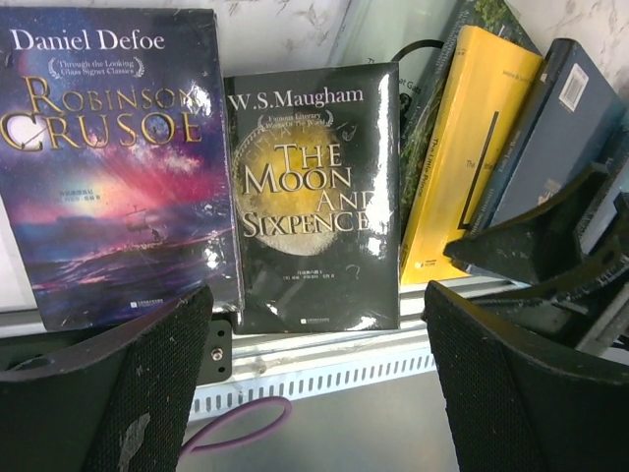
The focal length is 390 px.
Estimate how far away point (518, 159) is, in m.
0.347
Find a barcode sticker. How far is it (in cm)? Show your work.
Pixel: (571, 93)
Edge pixels: (565, 105), (582, 70)
Apparent size = √((582 - 565)² + (105 - 70)²) = 39 px
True size ≈ 3.3 cm
Depth = focal length × true size / apparent size = 390 × 3.3 / 39 = 33.0 cm
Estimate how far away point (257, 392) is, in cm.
40.0
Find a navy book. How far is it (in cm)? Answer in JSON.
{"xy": [116, 191], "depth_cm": 26.5}
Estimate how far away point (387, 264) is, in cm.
31.7
